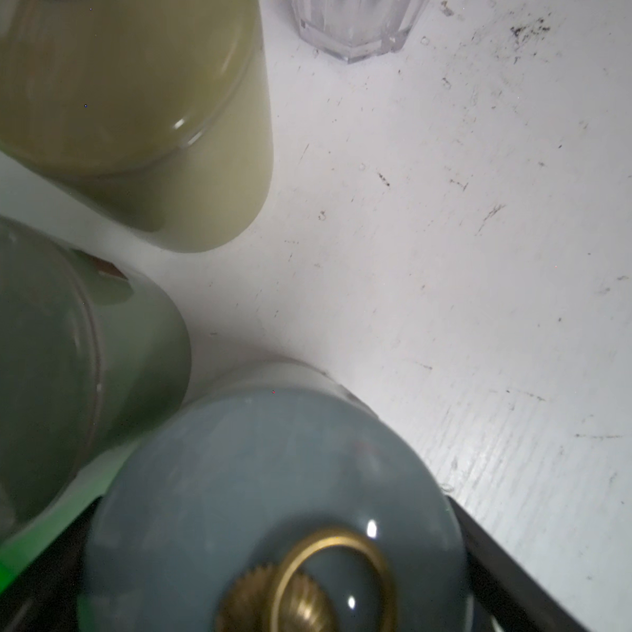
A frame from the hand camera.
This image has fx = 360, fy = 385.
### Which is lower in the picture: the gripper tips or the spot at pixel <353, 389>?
the gripper tips

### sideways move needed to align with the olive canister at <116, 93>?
left: 3.4 centimetres

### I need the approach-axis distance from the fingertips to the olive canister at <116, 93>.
2.7 centimetres

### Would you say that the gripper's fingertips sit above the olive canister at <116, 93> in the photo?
no

